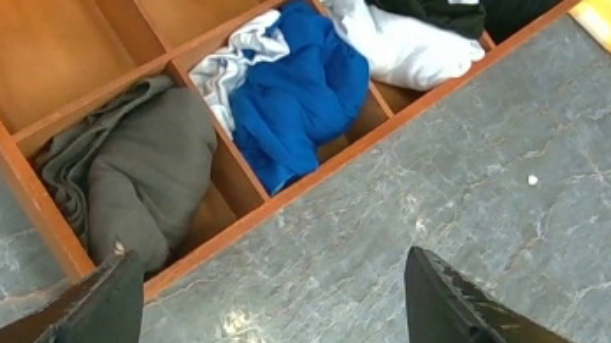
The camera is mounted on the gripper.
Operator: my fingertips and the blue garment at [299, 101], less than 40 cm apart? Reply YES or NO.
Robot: YES
